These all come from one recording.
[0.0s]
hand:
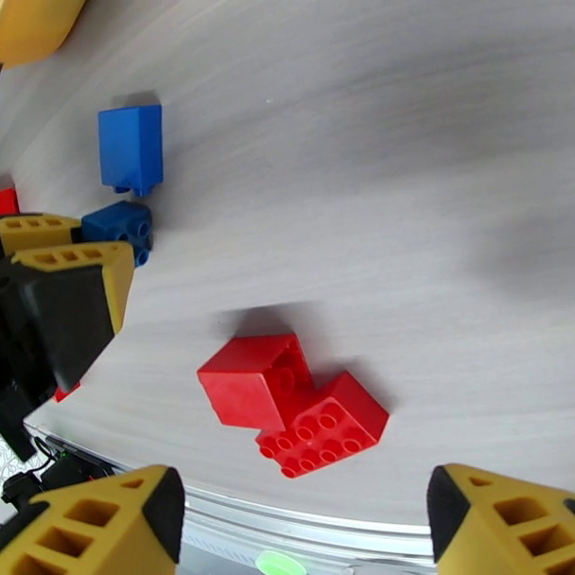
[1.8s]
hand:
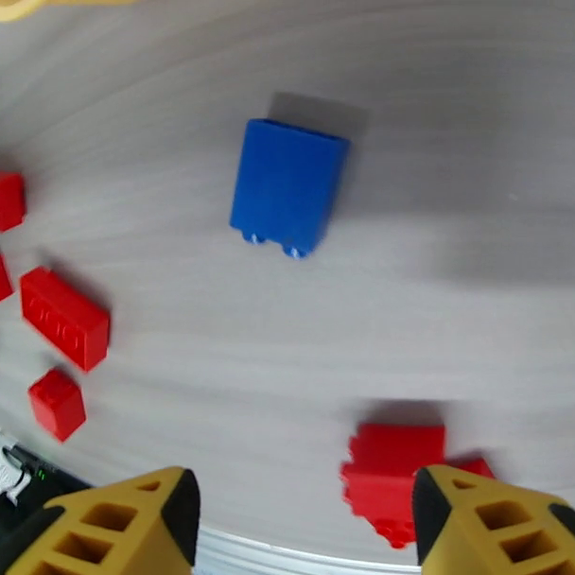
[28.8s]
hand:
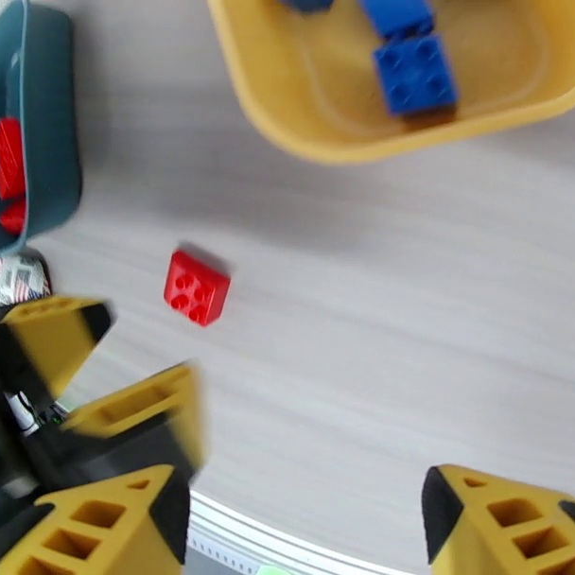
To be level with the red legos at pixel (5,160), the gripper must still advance 23.3 cm.
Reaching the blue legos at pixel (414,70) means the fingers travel 4.1 cm right, 10.2 cm up and 11.2 cm forward.
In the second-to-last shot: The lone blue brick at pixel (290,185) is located 8.8 cm from the end effector's fingertips.
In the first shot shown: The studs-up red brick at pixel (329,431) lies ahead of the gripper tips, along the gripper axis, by 6.4 cm.
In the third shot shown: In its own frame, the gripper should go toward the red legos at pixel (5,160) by 28.5 cm left and 7.3 cm up.
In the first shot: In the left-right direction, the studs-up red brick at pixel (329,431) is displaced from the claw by 0.6 cm right.
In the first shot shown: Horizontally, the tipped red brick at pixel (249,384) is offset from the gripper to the left.
